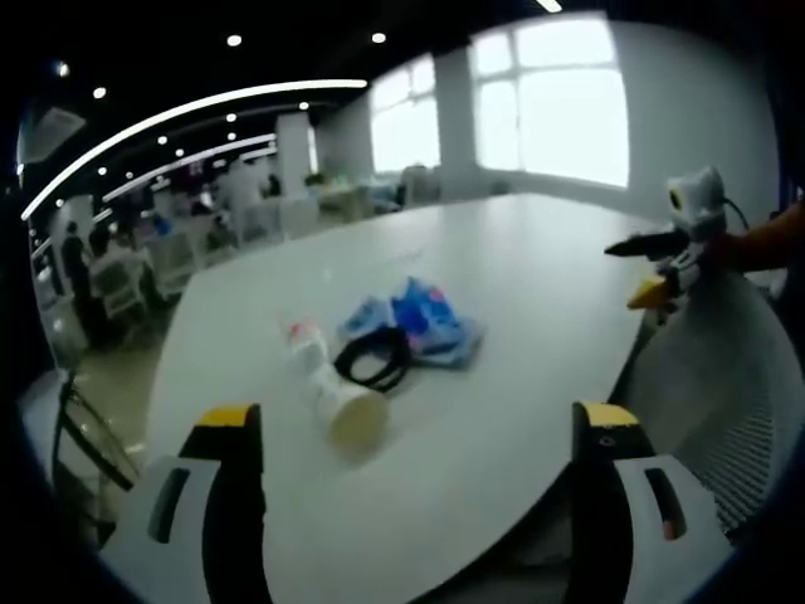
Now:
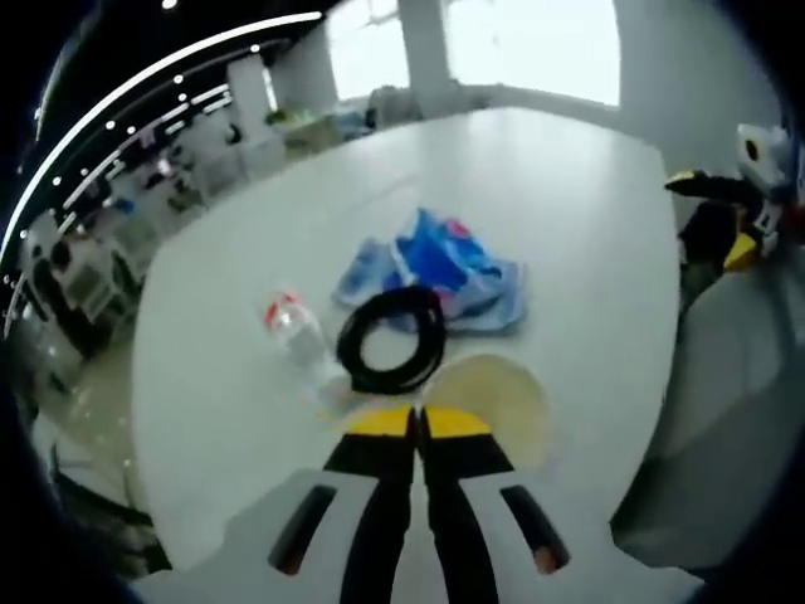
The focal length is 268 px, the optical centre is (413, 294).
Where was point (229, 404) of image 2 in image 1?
[244, 388]
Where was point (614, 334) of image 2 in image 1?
[551, 376]
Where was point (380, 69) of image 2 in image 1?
[413, 147]
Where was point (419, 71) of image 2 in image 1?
[448, 152]
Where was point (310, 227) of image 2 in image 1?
[331, 283]
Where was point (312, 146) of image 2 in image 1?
[344, 214]
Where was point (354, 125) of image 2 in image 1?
[385, 199]
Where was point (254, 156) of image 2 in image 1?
[289, 212]
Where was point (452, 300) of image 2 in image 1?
[418, 341]
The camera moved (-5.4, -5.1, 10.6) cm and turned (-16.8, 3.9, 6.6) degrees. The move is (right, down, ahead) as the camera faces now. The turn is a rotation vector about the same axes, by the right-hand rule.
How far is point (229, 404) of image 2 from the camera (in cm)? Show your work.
Match in image 1: (244, 388)
Lens distortion: too large to triangulate
Depth ≈ 22.4 cm
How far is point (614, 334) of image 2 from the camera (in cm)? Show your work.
Match in image 1: (551, 376)
Lens distortion: too large to triangulate
Depth ≈ 23.0 cm
